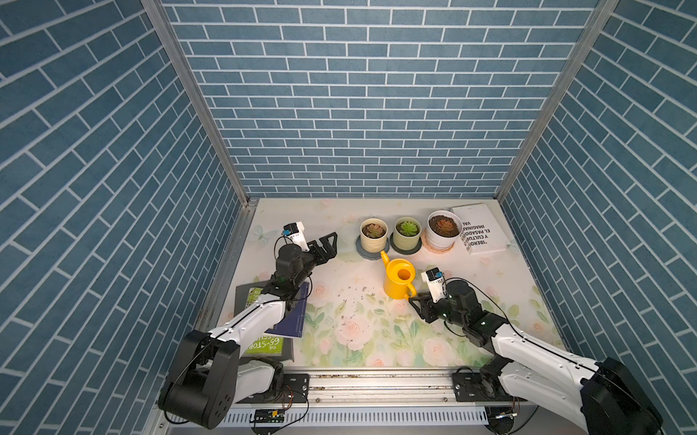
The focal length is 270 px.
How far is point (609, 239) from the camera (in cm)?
72.0
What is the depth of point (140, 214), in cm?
67.8
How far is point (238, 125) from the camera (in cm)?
98.9
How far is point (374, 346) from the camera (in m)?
0.827
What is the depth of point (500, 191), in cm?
123.7
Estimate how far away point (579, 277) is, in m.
0.812
